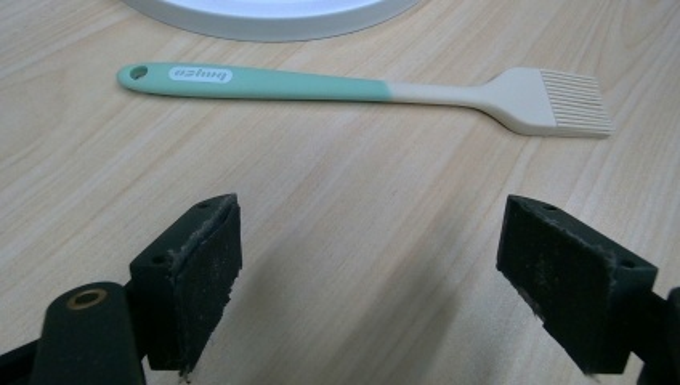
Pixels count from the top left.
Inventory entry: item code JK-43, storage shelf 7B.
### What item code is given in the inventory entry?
The item code is JK-43.

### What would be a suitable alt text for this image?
A kitchen brush lies on a light wood-grain surface in front of a robot gripper's open black jaws.

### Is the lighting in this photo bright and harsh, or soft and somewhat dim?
Soft and somewhat dim

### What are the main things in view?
A brush, a white rounded object, gripper jaws, a wood-grain surface

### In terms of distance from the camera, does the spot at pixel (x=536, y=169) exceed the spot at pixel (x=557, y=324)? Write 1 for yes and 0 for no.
1

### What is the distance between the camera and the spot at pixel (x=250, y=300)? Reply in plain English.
Along the camera's viewing axis, the spot at pixel (x=250, y=300) is 4.4 in out.

